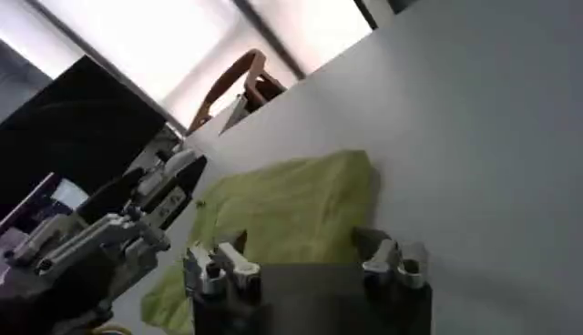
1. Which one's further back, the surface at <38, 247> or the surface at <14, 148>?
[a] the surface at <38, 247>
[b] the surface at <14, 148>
[b]
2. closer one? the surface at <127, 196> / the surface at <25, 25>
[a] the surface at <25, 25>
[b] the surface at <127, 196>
[b]
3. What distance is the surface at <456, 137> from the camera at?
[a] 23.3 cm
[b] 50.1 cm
[a]
